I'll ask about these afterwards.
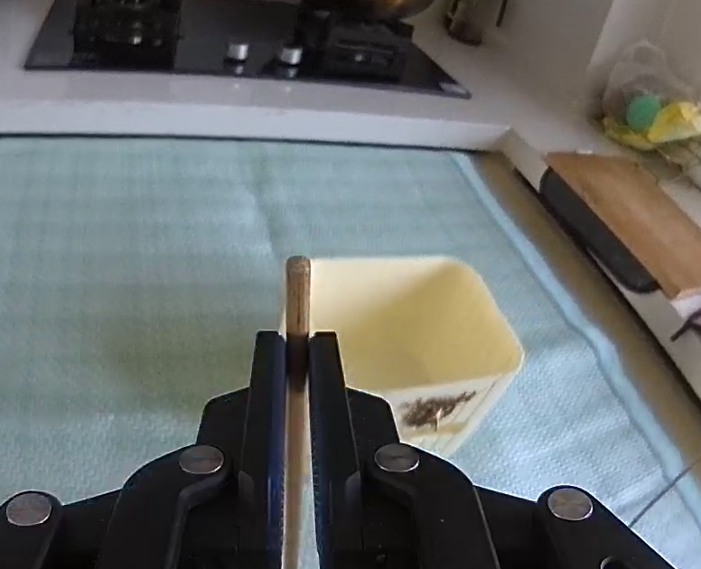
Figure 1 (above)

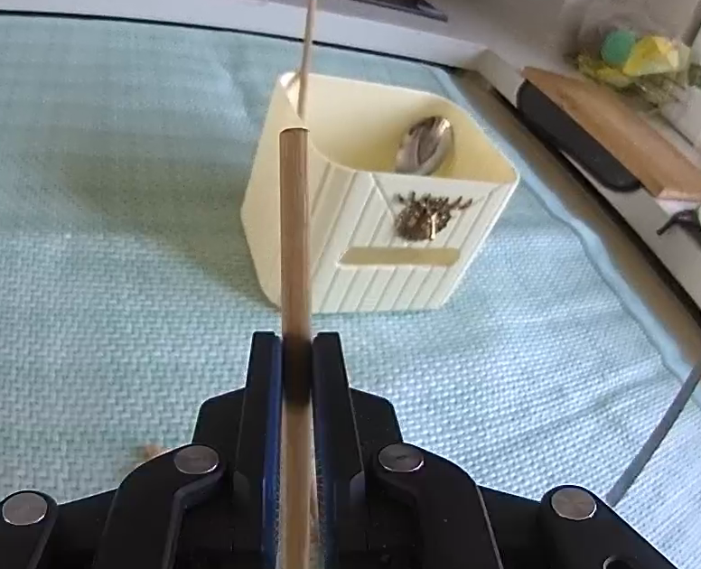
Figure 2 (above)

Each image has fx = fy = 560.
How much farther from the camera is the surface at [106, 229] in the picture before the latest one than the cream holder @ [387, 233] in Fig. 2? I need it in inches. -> 8.3 in.
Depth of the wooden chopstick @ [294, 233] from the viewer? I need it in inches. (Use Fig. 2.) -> Around 5.9 in.
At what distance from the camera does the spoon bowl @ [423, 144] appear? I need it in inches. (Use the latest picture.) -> Around 17.8 in.
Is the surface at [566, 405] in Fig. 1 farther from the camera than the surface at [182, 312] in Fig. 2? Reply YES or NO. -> YES.
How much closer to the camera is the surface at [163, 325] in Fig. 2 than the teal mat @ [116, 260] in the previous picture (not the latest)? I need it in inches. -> 7.6 in.
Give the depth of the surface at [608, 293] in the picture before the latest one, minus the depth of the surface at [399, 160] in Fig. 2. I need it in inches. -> 10.7 in.
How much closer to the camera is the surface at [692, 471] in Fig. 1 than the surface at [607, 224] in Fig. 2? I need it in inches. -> 6.0 in.
